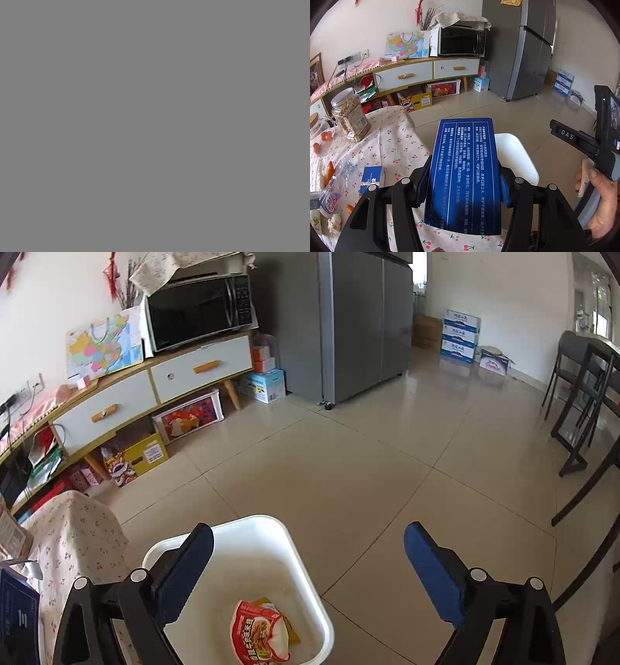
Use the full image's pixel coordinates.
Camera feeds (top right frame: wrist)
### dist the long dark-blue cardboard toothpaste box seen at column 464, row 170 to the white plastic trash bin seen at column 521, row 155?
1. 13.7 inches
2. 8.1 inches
1. 13.7 inches

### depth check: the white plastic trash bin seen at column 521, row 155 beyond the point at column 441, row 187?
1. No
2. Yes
2. Yes

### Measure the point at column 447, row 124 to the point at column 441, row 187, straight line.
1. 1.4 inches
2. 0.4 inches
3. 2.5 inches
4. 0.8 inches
3. 2.5 inches

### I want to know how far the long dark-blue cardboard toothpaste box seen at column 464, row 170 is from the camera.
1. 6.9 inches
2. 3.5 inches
2. 3.5 inches

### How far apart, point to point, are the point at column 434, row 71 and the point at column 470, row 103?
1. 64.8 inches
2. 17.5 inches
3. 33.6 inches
2. 17.5 inches

